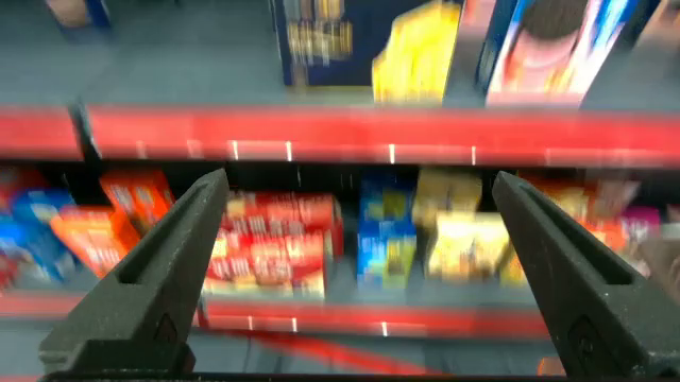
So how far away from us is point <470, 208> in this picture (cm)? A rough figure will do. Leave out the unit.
56

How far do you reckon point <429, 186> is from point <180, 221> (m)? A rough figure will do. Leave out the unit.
0.52

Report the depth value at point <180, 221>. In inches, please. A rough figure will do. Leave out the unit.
4

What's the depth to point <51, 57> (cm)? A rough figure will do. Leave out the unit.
40

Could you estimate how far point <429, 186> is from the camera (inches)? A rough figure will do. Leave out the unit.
23

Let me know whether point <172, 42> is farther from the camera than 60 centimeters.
nope

